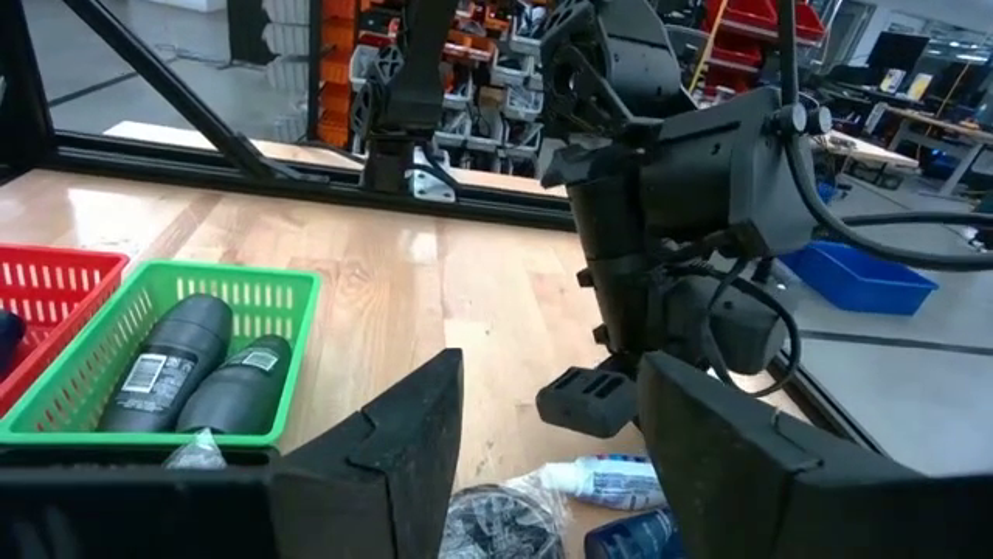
Suppose you drive the end effector forward by 30 cm. Would you still come up short of the red tray at (59,281)? -> Nope.
Does the green tray at (270,295) lie on the left-hand or right-hand side of the gripper? -> left
The red tray at (59,281) is on the left or the right of the end effector? -> Confirmed: left.
